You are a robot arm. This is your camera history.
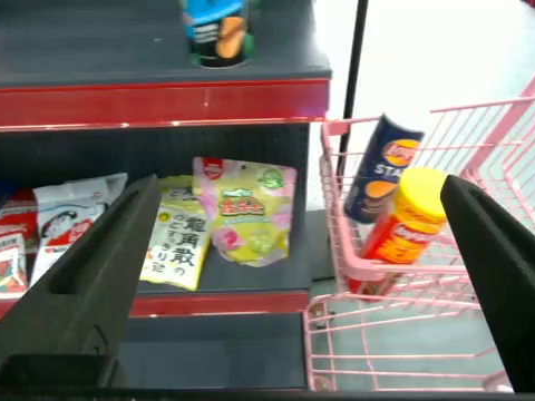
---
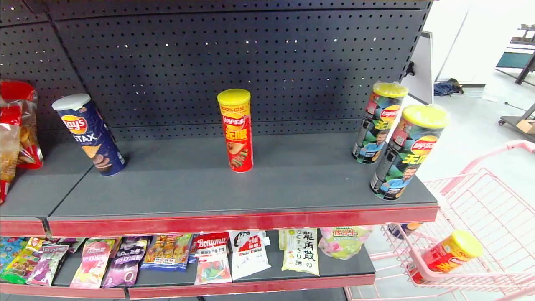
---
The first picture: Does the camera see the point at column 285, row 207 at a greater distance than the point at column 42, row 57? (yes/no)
yes

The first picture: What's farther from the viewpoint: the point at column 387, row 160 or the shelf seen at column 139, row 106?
Between the point at column 387, row 160 and the shelf seen at column 139, row 106, the object deeper in the scene is the point at column 387, row 160.

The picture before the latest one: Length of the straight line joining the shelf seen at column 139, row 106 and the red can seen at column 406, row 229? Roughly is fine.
The direct distance between the shelf seen at column 139, row 106 and the red can seen at column 406, row 229 works out to 307 mm.

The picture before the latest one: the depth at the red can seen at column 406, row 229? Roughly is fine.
From where the picture was taken, the red can seen at column 406, row 229 is about 409 mm away.

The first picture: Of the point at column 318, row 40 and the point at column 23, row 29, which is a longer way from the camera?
As for the point at column 318, row 40 and the point at column 23, row 29, the farther away is the point at column 23, row 29.

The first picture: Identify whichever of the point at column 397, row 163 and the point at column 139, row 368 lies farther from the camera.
Of the two, the point at column 397, row 163 and the point at column 139, row 368, the farther is the point at column 139, row 368.

